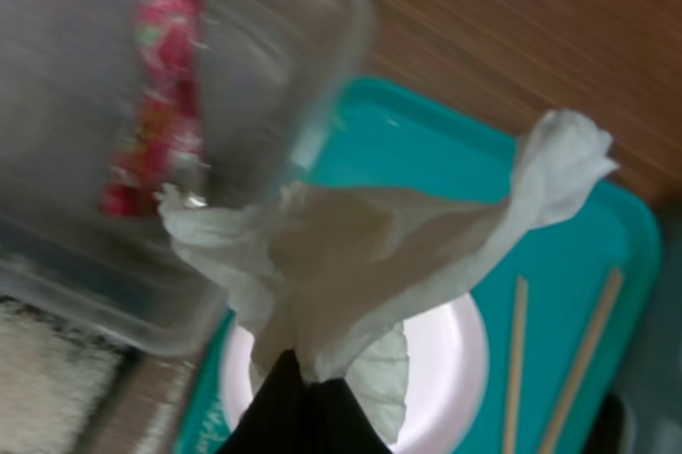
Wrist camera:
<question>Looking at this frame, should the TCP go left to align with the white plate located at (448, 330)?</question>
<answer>No</answer>
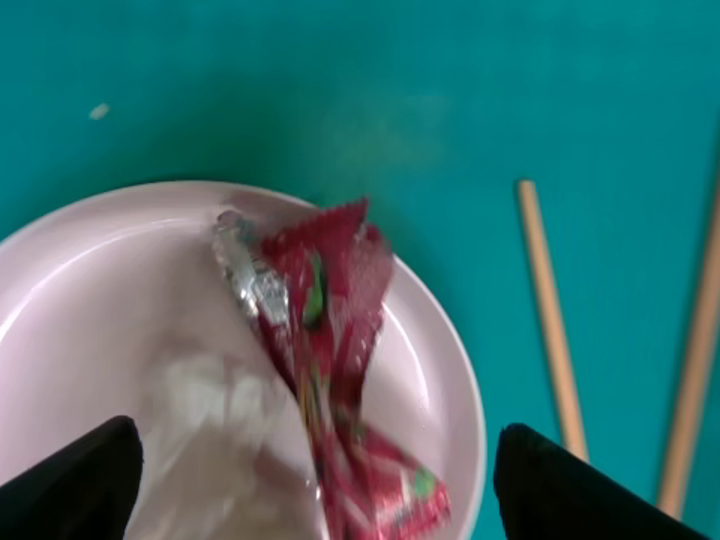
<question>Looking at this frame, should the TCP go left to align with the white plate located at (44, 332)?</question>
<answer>Yes</answer>
